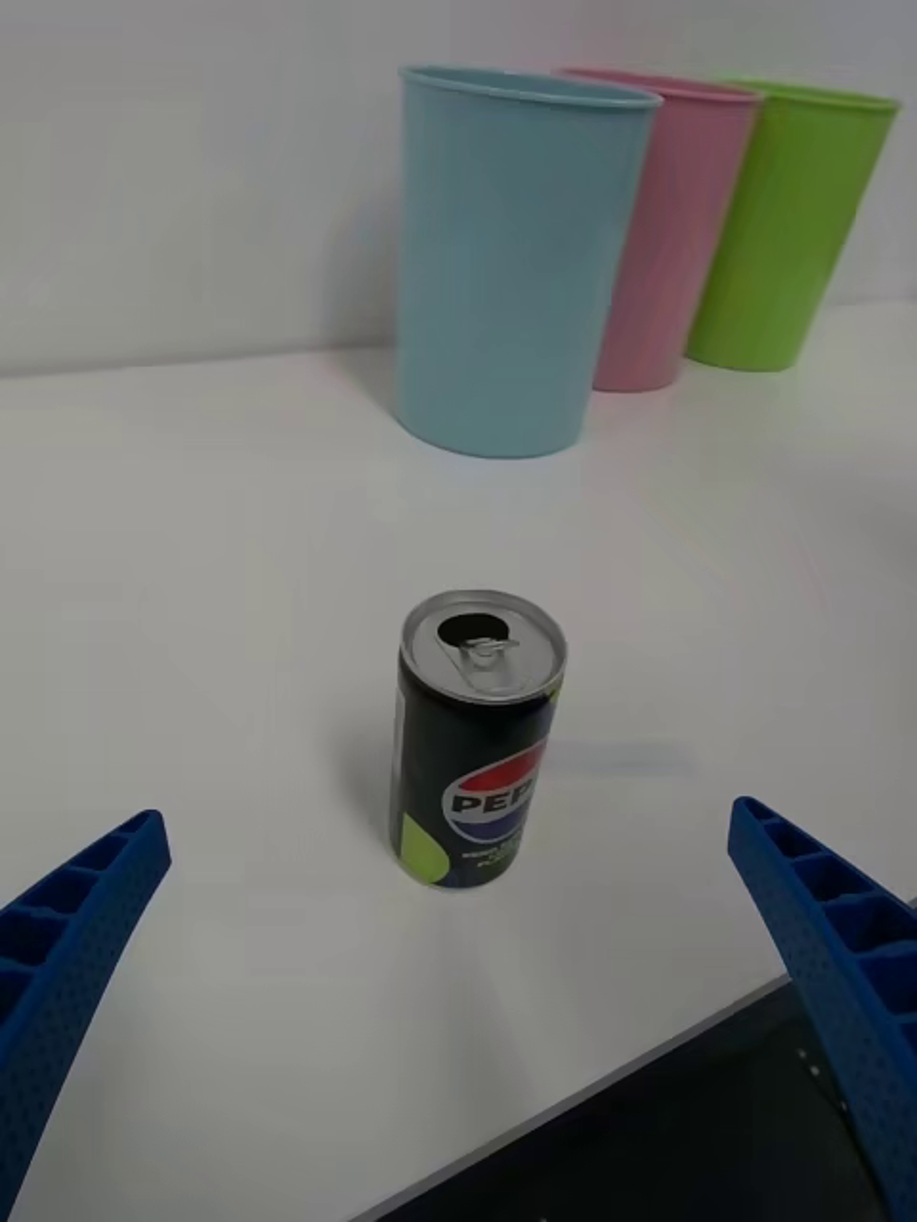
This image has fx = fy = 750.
Grasp planning: width of the can?
To grasp the can, the gripper must open about 50 mm.
Compute the real length of the can.
The longest visible dimension of the can is 112 mm.
